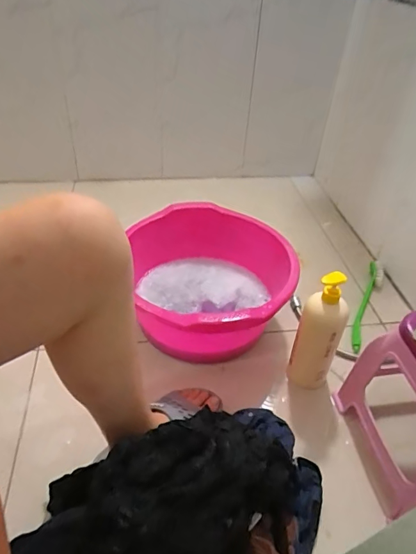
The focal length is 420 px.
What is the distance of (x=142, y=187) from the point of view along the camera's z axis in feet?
5.429

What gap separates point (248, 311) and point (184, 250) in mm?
405

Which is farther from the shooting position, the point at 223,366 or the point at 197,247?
the point at 197,247

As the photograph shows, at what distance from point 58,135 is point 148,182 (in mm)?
396

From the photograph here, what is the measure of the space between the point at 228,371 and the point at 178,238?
1.275 feet

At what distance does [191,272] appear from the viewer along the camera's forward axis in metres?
1.059

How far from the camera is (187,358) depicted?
0.896 meters

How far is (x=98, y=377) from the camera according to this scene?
532 millimetres

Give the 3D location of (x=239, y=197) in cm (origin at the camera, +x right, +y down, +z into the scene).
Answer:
(11.6, -28.9, 152.4)

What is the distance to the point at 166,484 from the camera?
504 millimetres

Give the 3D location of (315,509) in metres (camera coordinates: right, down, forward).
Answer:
(0.173, 0.376, 0.673)

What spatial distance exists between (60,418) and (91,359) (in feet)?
1.137

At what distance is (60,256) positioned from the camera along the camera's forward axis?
0.401 meters

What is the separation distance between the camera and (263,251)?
1.000m

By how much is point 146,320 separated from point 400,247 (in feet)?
2.516

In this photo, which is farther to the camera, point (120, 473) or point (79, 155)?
point (79, 155)

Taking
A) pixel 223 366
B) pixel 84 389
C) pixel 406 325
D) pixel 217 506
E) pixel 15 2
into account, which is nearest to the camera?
pixel 217 506

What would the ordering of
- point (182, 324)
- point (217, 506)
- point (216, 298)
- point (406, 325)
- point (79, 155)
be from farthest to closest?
point (79, 155), point (216, 298), point (182, 324), point (406, 325), point (217, 506)

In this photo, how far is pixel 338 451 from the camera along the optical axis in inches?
30.18

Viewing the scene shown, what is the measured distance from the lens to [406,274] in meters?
1.187

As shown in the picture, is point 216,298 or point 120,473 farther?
point 216,298

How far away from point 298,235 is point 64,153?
98.0cm

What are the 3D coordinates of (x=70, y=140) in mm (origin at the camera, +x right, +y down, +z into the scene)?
(-536, -533, 1625)
